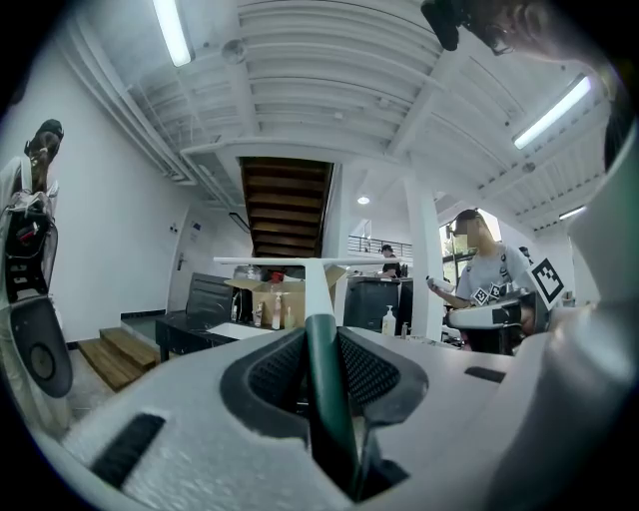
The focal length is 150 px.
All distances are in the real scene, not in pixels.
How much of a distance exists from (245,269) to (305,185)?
1.59 meters

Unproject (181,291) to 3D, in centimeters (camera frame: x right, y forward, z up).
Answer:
(-268.5, 226.2, -74.4)

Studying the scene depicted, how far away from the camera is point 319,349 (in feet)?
0.29

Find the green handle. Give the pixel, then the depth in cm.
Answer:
[324, 375], 7.4 cm

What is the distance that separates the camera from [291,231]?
263.5cm

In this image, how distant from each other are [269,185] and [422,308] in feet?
8.09

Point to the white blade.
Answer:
[299, 262]

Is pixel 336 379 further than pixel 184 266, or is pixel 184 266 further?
pixel 184 266

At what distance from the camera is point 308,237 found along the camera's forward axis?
285.0cm

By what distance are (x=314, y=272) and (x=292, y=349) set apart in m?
0.07

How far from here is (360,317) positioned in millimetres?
1412

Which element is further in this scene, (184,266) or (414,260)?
(184,266)

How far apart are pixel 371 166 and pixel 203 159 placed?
8.164 ft

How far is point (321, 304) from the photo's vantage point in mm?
111

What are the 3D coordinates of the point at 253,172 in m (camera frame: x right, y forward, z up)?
(-0.987, 1.965, 1.209)

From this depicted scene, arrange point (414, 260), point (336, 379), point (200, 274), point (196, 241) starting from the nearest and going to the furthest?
point (336, 379)
point (200, 274)
point (414, 260)
point (196, 241)

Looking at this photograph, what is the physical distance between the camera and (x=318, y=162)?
75.63 inches

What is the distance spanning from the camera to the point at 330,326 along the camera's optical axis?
100 millimetres

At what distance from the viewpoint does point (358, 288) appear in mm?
1514
